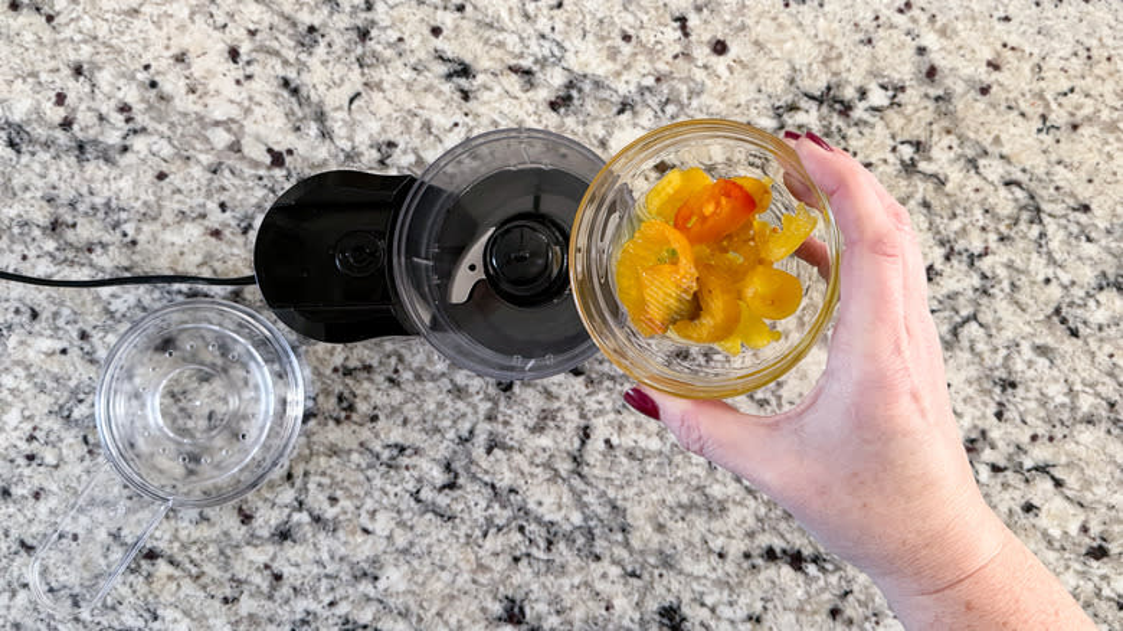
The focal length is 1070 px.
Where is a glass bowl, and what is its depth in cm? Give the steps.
Position in the image: (624, 218)
Endpoints: (696, 120), (704, 396)
Size in the image = √((704 - 696)² + (396 - 120)²) = 276 px
True size ≈ 12.3 cm
Distance = focal length · true size / size in the image = 1070 · 12.3 / 276 = 47.7 cm
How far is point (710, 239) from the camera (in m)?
0.44
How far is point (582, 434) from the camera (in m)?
0.57
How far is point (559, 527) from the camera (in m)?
0.57
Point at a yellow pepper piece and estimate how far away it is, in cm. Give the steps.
Position in the image: (655, 277)
Endpoints: (652, 334), (658, 222)
Size in the image = √((658 - 652)² + (334 - 222)²) = 112 px
True size ≈ 4.6 cm
Distance = focal length · true size / size in the image = 1070 · 4.6 / 112 = 43.9 cm
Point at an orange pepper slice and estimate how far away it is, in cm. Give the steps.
Position in the image: (714, 212)
Endpoints: (677, 228), (750, 195)
Size in the image = √((750 - 677)² + (228 - 195)²) = 80 px
True size ≈ 3.3 cm
Distance = focal length · true size / size in the image = 1070 · 3.3 / 80 = 44.1 cm
